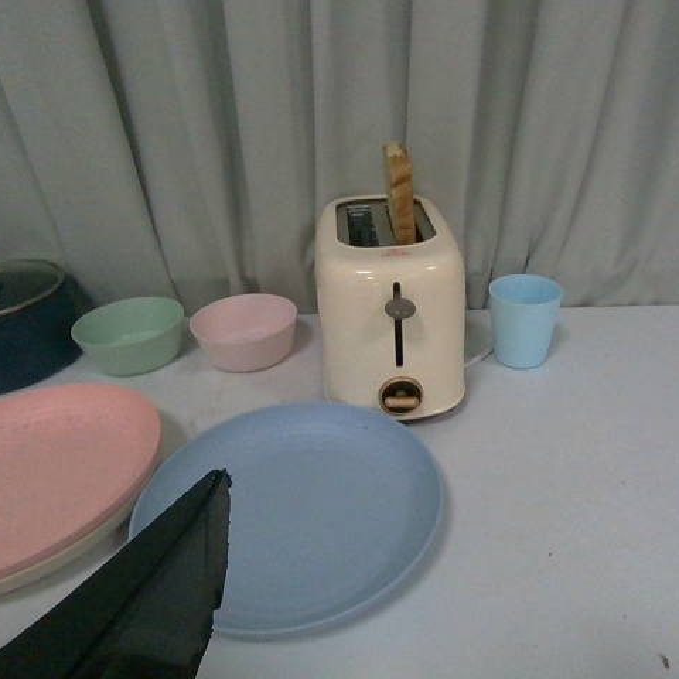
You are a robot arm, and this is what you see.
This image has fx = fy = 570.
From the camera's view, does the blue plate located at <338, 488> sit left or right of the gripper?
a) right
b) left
b
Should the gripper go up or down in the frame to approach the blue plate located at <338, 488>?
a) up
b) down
b
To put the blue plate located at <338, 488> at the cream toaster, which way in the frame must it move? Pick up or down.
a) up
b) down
a
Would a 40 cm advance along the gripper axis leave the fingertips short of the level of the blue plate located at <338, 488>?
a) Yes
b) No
b
